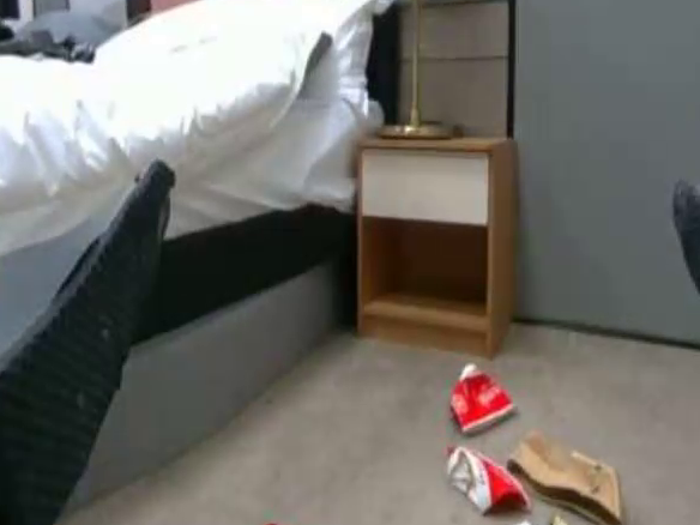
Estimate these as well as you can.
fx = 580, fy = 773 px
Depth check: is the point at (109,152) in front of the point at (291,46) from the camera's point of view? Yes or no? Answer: yes
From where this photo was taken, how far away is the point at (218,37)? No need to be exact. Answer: 1.5 m
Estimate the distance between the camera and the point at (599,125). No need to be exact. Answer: 1.6 m
